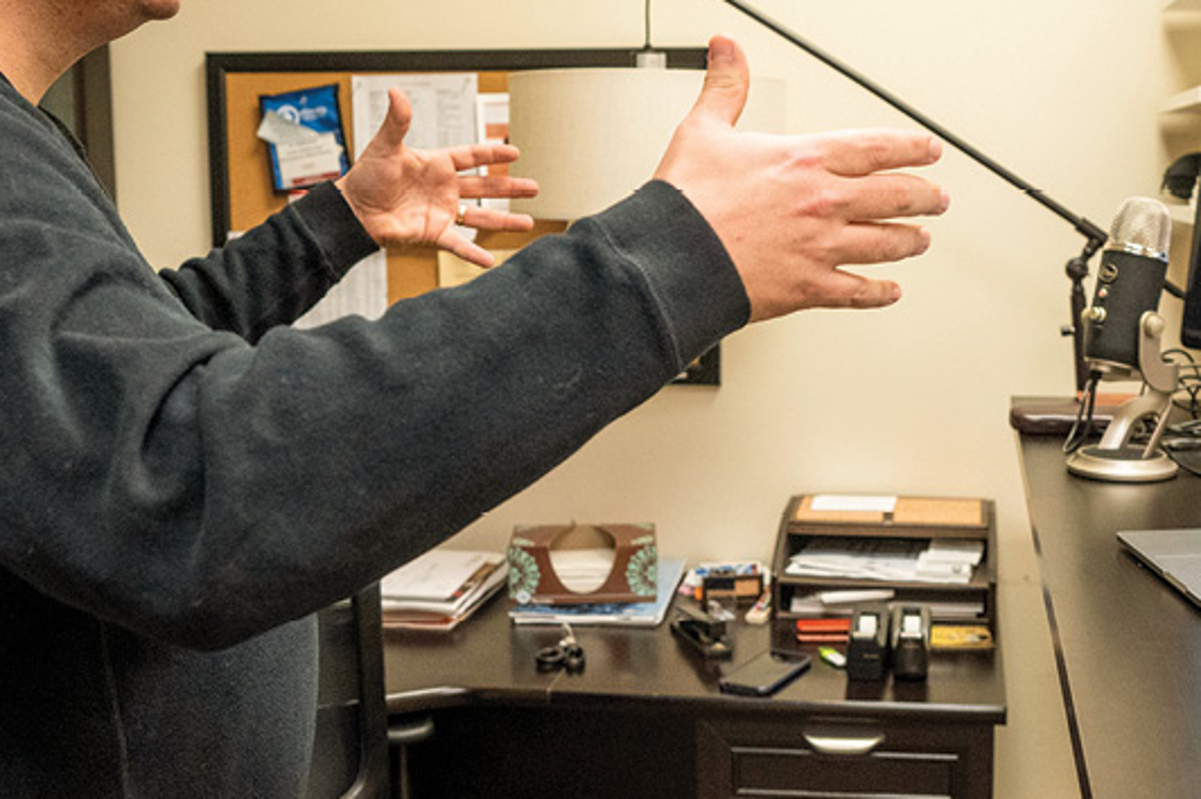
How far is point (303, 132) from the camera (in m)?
2.54
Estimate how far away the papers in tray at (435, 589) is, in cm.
228.7
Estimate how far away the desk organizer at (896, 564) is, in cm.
216.8
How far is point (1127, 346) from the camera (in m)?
1.70
